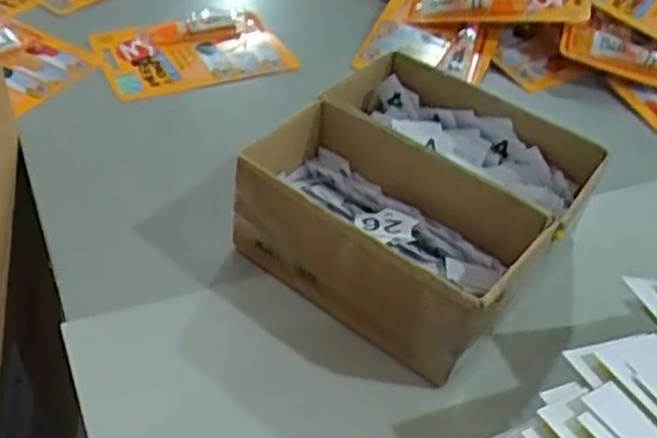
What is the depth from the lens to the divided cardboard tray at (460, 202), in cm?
47.6
